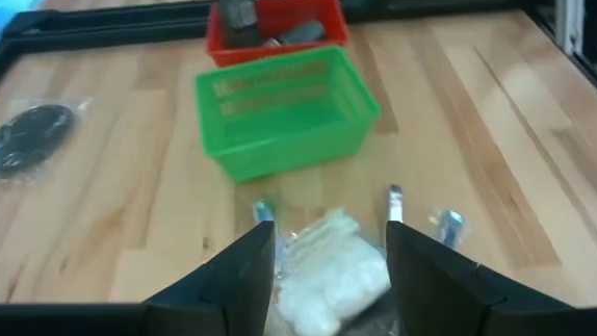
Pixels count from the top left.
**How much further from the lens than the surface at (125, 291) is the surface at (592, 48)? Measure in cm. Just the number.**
25.5

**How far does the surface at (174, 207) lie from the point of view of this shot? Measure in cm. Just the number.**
30.7

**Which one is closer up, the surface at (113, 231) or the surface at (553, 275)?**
surface at (553, 275)

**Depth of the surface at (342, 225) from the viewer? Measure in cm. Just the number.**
25.9

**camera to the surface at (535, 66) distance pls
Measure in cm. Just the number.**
40.0

